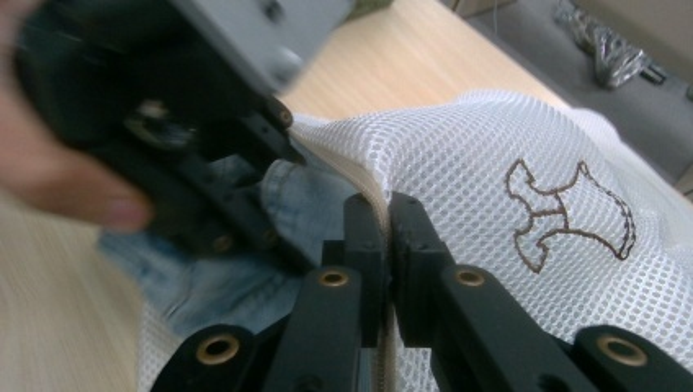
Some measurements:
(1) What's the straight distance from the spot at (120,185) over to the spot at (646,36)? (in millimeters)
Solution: 1562 mm.
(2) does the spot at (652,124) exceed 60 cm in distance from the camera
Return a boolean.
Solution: True
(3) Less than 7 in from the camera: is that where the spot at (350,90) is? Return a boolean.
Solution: False
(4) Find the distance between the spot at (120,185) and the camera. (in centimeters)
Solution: 12.0 cm.
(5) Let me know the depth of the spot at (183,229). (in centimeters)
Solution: 14.0 cm.
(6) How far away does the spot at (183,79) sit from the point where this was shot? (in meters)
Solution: 0.102 m.
